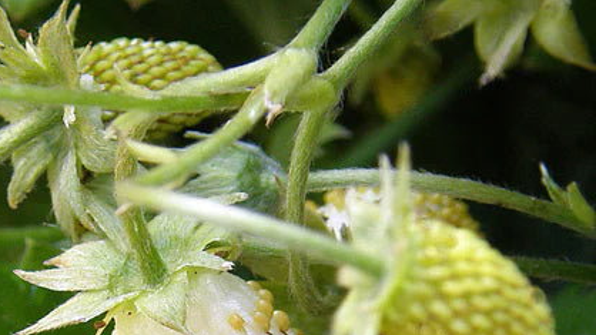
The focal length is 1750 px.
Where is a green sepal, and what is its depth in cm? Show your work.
Pixel: (126, 275)
Edge pixels: (17, 332), (220, 238)
Size in pixels = sqrt((220 - 17)**2 + (332 - 238)**2) = 224 px
Real size ~ 1.1 cm
Depth = focal length * real size / size in pixels = 1750 * 1.1 / 224 = 8.6 cm
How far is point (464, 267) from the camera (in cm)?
7.0
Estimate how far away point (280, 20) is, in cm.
11.4
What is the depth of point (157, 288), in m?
0.083
